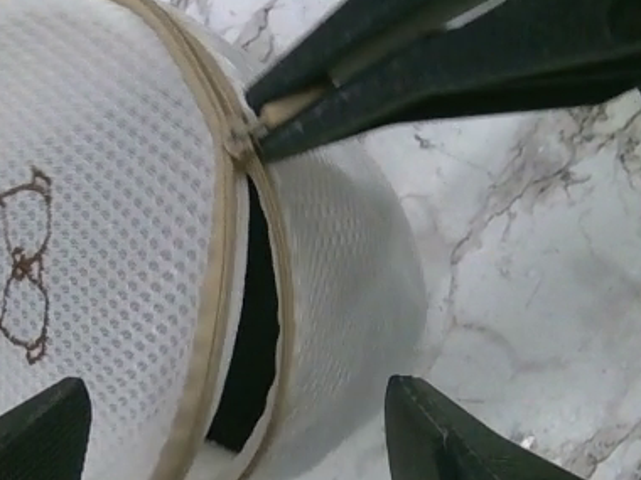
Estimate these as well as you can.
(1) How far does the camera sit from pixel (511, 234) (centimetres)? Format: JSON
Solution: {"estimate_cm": 36.1}
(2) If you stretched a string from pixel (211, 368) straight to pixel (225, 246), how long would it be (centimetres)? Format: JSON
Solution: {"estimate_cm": 2.6}
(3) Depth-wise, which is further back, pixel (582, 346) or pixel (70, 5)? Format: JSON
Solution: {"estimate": "pixel (582, 346)"}
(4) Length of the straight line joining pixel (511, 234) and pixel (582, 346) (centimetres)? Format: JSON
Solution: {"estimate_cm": 6.2}
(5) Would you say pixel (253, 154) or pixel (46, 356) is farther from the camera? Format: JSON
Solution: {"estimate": "pixel (46, 356)"}
